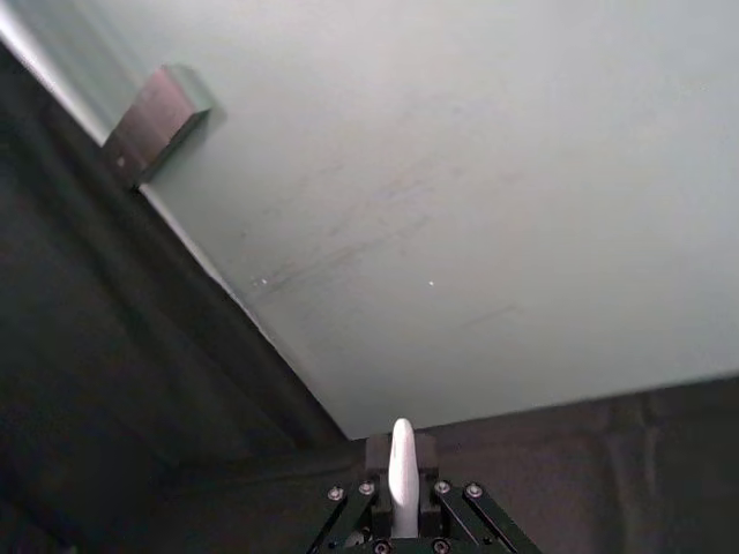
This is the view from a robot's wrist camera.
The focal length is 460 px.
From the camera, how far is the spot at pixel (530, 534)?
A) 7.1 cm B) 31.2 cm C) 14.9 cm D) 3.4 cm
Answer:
B
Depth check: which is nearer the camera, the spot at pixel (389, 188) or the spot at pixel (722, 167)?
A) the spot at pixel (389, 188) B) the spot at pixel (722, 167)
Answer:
B
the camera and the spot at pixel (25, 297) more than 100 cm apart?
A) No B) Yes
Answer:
A
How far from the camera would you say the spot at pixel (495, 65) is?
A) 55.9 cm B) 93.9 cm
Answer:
A
